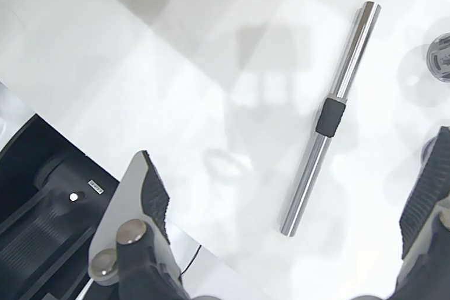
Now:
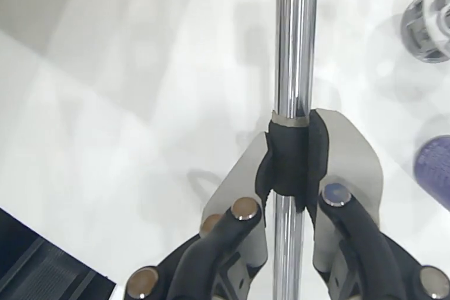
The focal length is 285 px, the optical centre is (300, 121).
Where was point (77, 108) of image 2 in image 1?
[172, 72]
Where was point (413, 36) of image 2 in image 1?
[436, 61]
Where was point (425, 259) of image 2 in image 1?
hidden
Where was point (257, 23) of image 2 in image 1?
[326, 32]
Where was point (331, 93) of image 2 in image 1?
[371, 92]
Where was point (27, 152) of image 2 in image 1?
[119, 101]
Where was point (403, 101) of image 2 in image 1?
[421, 106]
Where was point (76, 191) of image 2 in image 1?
[156, 139]
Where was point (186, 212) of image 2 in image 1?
[246, 168]
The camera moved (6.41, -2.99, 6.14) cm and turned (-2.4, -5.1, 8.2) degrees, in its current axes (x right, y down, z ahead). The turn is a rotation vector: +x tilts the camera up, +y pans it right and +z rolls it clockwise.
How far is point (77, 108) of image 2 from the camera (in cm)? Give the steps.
Same point in image 1: (172, 72)
Lens distortion: too large to triangulate
Depth by eye ≈ 20.5 cm
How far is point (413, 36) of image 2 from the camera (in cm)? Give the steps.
Same point in image 1: (436, 61)
Lens distortion: small
With the camera's turn undone = (436, 61) rotated by (2.4, 5.1, -8.2) degrees = (459, 23)
Shift in x = 459 − 413 = 46 px
Pixels from centre = 459 − 300 = 159 px
Depth = (focal length × move right − pixels from centre × move ahead) ÷ shift = (285 × 6.41 − 159 × 6.14) ÷ 46 = (1826.85 − 976.26) ÷ 46 = 850.59 ÷ 46 = 18.5 cm
